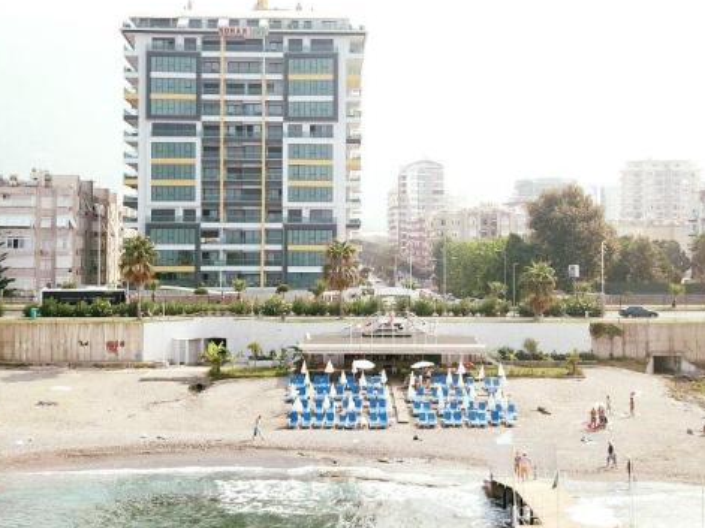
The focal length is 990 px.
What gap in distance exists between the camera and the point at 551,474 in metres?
47.6

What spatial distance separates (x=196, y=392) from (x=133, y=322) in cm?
1321

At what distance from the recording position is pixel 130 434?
5787 centimetres

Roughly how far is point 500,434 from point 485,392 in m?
6.97

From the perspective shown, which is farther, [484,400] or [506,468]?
[484,400]

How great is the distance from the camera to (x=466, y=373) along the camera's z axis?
219ft

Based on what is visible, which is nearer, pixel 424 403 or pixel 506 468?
pixel 506 468

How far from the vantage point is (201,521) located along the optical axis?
41589 mm

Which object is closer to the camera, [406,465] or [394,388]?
[406,465]

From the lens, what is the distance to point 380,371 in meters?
68.7

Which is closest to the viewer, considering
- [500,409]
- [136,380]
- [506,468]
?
[506,468]

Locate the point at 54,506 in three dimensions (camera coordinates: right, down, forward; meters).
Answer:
(-13.16, 10.72, 44.17)

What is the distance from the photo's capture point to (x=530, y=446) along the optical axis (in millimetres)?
53614

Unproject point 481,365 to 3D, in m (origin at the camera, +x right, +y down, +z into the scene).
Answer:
(8.96, 7.10, 69.50)

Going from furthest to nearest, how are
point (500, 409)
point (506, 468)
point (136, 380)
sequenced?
point (136, 380)
point (500, 409)
point (506, 468)

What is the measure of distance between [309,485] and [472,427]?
1401 centimetres

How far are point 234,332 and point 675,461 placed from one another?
38403mm

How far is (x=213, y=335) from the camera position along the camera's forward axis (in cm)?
7904

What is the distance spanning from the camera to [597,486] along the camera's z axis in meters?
46.4

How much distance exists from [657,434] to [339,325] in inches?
1181

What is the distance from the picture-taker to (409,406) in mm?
62486

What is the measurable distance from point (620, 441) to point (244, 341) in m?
33.6

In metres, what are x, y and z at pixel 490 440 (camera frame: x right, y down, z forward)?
(7.62, 9.78, 55.44)
